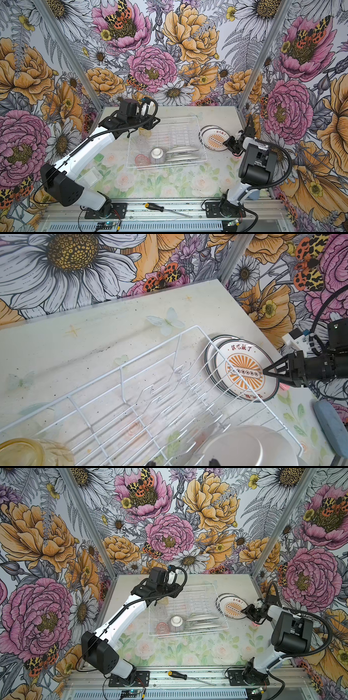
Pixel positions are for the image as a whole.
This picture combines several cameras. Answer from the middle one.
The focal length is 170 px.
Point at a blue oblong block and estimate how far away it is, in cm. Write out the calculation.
Location: (334, 430)
Edges: (324, 434), (343, 424)
Span in the image = √((343 − 324)² + (434 − 424)²) = 21 px
True span ≈ 6.3 cm
Depth = focal length × true span ÷ span in the image = 170 × 6.3 ÷ 21 = 51.0 cm
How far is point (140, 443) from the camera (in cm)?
35.3
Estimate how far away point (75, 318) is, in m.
0.429
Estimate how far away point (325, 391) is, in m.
0.622
